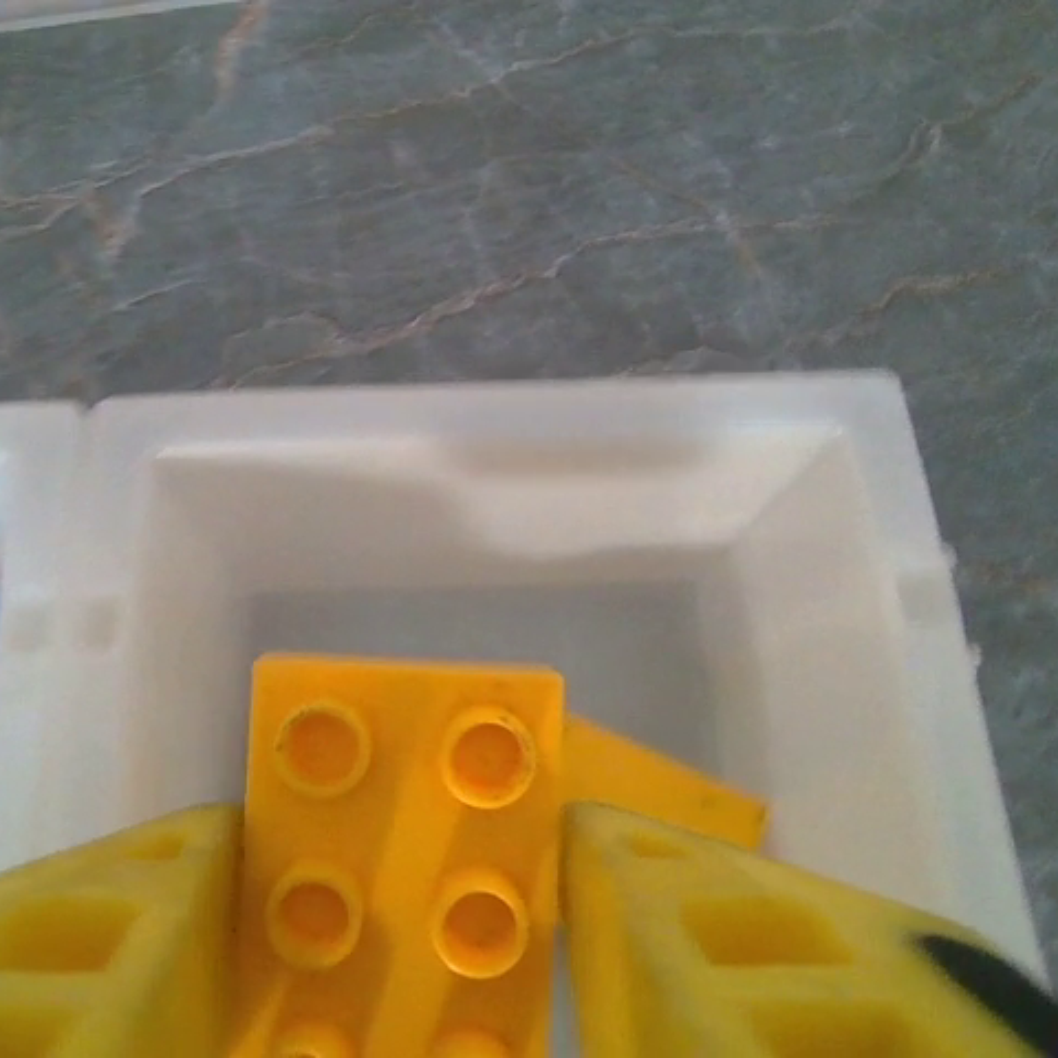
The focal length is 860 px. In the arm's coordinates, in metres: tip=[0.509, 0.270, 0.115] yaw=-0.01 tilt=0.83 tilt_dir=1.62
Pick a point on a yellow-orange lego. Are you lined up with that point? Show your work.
Yellow-orange lego: pixel (395, 849)
Spot straight below the gripper: (407, 845)
Error right in the image ≈ -0.001 m
Error up in the image ≈ 0.000 m
Image right, in the arm's axes = (cos(yaw), sin(yaw)) = (cos(-0.01), sin(-0.01)) = (1.000, -0.010)
Image up, in the arm's axes = (-sin(yaw), cos(yaw)) = (0.010, 1.000)
Move = error right × image right + error up × image up = -0.001 × (1.000, -0.010) + 0.000 × (0.010, 1.000) = (-0.001, 0.000) m
New position = tip + move = (0.509, 0.270) + (-0.001, 0.000) = (0.508, 0.270) m
Length of the move = √((-0.001)² + 0.000²) = 0.001 m
Lined up (within 0.02 m)? 0.001 < 0.02, so yes
